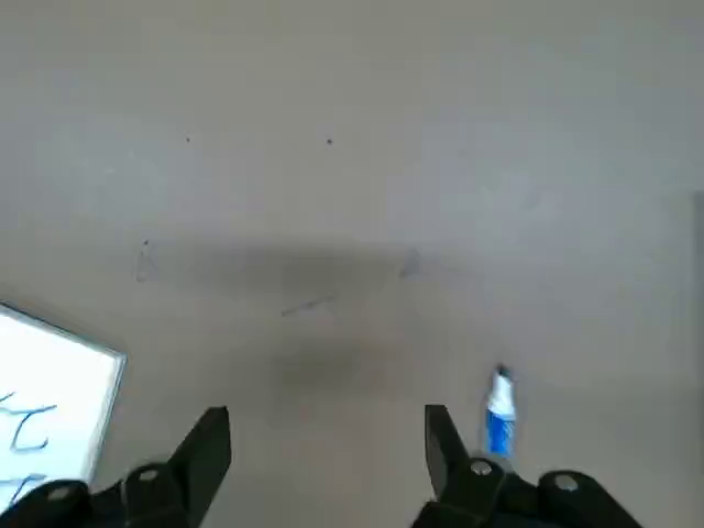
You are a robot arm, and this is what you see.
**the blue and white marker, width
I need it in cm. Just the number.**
1.9

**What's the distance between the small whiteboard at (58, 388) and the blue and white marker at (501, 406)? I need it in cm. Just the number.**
34.0

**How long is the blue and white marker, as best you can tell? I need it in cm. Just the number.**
6.5

